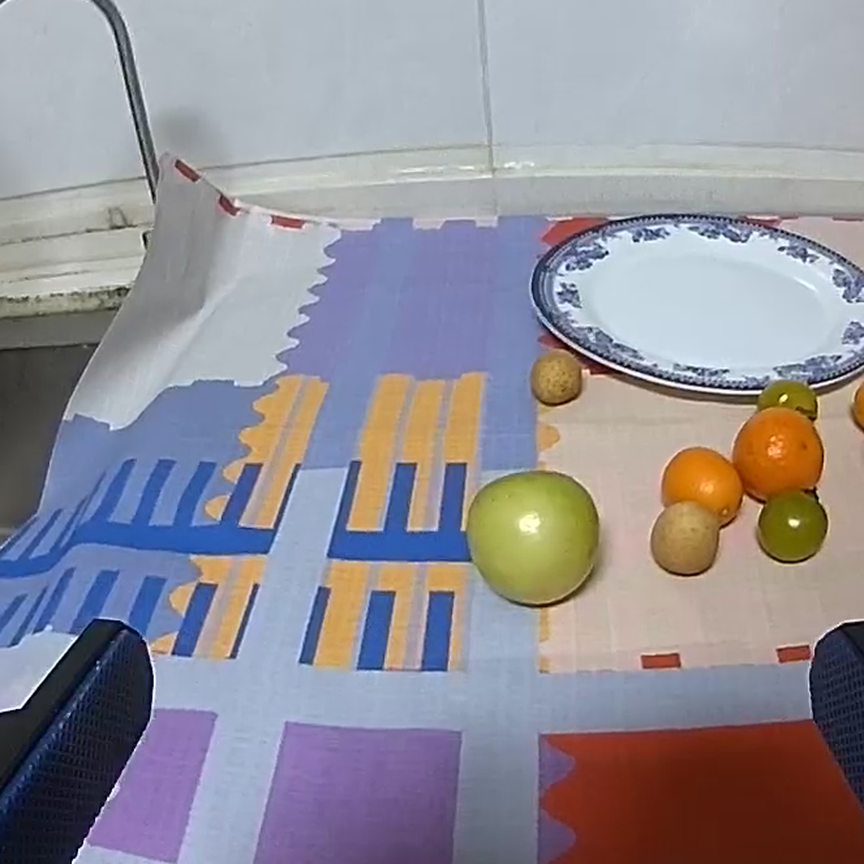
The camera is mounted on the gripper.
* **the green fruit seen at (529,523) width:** 1.9 inches
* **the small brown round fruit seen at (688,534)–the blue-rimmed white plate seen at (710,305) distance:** 8.6 inches
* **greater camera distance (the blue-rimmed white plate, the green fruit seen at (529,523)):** the blue-rimmed white plate
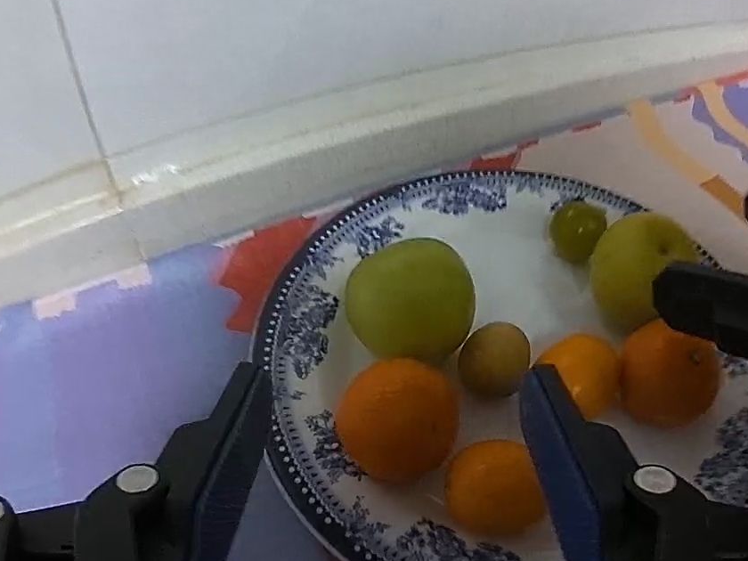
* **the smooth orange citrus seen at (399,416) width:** 1.5 inches
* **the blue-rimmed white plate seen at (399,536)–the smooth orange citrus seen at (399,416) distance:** 1.6 inches
